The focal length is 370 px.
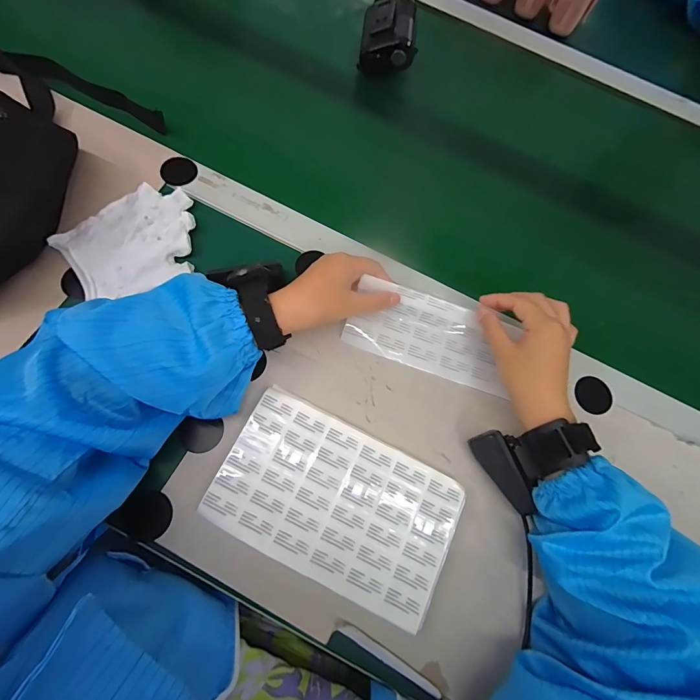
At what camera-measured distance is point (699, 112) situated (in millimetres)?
544

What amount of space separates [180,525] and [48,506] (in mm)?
119

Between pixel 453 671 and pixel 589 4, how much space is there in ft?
2.64

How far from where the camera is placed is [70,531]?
212 mm

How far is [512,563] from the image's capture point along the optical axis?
1.039 feet

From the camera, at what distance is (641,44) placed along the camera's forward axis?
0.65 meters

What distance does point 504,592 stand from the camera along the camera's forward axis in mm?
310

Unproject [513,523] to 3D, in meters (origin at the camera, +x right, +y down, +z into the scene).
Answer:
(0.142, 0.151, 0.324)

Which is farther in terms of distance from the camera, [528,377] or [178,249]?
[178,249]

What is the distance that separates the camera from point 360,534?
305mm

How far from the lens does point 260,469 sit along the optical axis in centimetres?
31.3

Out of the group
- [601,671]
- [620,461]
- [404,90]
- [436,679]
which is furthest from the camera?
[404,90]

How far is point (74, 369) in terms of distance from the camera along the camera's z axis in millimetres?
268

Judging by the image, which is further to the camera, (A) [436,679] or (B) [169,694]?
(A) [436,679]

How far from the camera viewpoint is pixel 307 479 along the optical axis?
31.3cm

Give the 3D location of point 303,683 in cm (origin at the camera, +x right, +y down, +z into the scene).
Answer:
(-3.2, 23.3, 26.1)

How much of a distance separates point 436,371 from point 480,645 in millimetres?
226

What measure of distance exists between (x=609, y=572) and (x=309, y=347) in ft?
0.93

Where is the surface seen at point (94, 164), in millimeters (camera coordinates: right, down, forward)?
(-278, -202, 406)

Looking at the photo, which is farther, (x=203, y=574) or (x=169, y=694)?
(x=203, y=574)

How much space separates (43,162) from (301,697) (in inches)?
18.16

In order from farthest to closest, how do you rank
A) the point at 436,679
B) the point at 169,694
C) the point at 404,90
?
the point at 404,90, the point at 436,679, the point at 169,694

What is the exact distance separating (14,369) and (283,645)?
295 millimetres
